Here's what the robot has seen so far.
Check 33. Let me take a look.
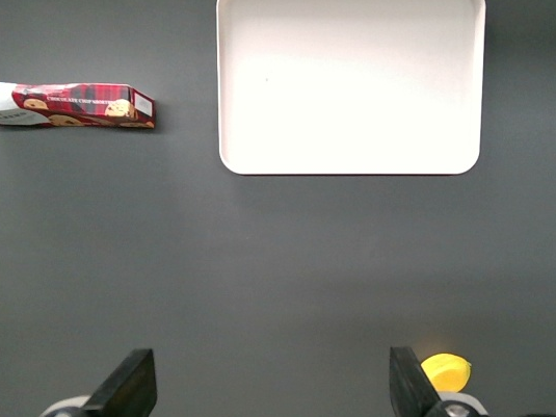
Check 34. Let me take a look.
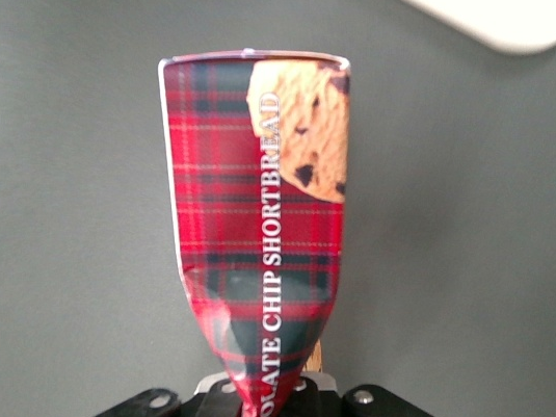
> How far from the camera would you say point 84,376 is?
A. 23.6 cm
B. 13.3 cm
A
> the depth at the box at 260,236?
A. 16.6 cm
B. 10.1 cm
B
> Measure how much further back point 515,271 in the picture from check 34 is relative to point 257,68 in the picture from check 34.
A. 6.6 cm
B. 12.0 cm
B
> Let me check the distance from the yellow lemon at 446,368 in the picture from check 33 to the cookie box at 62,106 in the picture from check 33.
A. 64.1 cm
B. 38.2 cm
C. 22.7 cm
A
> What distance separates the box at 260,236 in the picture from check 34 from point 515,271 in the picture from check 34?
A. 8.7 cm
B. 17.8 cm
B
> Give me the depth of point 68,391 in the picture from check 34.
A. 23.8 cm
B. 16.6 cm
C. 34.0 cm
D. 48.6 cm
A
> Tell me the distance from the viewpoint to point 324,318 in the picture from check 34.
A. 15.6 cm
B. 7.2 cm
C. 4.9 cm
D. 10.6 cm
D
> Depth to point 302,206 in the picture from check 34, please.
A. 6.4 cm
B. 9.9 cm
B
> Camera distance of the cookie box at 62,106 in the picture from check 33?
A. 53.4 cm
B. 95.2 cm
A
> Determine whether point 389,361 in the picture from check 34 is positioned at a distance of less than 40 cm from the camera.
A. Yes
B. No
A
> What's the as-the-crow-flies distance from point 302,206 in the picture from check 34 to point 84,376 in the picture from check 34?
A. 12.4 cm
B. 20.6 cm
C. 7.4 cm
B
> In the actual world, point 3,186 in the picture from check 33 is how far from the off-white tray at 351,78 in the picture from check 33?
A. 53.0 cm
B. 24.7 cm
A
